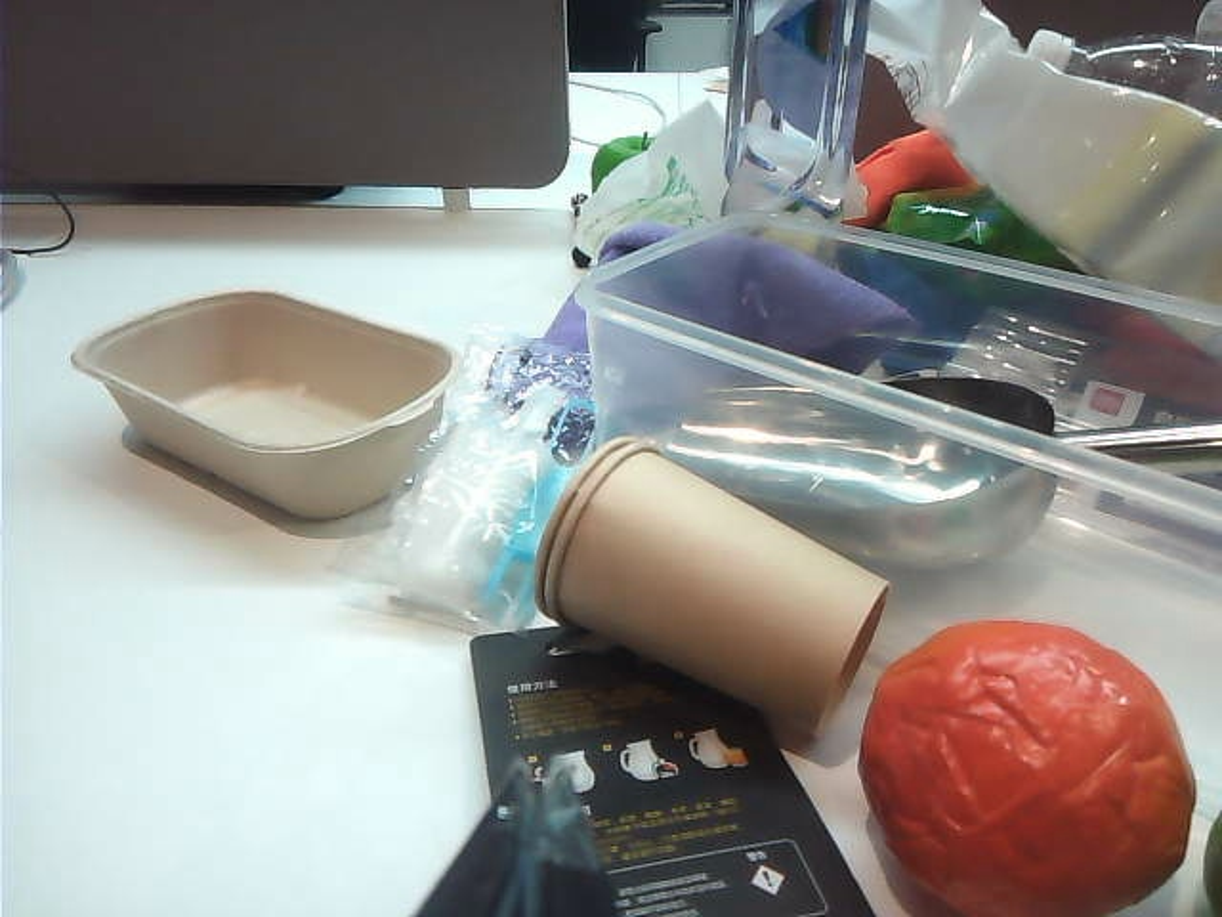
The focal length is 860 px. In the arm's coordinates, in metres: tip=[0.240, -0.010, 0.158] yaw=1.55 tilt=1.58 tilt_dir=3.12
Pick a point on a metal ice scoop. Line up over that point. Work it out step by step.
Metal ice scoop: at (862, 469)
Going straight down, the gripper lands: below the image
Offset right in the image ~ 0.086 m
Offset up in the image ~ 0.184 m
Image right, in the arm's axes = (cos(yaw), sin(yaw)) = (cos(1.55), sin(1.55)) = (0.021, 1.000)
Image up, in the arm's axes = (-sin(yaw), cos(yaw)) = (-1.000, 0.021)
Move = offset right * image right + offset up * image up = 0.086 * (0.021, 1.000) + 0.184 * (-1.000, 0.021) = (-0.182, 0.090) m
Goal = tip + move = (0.240, -0.010) + (-0.182, 0.090) = (0.058, 0.080) m
Distance to move = sqrt((-0.182)**2 + 0.090**2) = 0.203 m
Lined up to begin with (within 0.02 m)? 0.203 >= 0.02, so no
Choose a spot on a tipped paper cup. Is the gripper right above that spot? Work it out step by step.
Tipped paper cup: at (716, 581)
Going straight down, the gripper lands: below the image
Offset right in the image ~ 0.036 m
Offset up in the image ~ 0.146 m
Image right, in the arm's axes = (cos(yaw), sin(yaw)) = (cos(1.55), sin(1.55)) = (0.021, 1.000)
Image up, in the arm's axes = (-sin(yaw), cos(yaw)) = (-1.000, 0.021)
Move = offset right * image right + offset up * image up = 0.036 * (0.021, 1.000) + 0.146 * (-1.000, 0.021) = (-0.145, 0.039) m
Goal = tip + move = (0.240, -0.010) + (-0.145, 0.039) = (0.095, 0.029) m
Distance to move = sqrt((-0.145)**2 + 0.039**2) = 0.150 m
Lined up (within 0.02 m)? 0.150 >= 0.02, so no
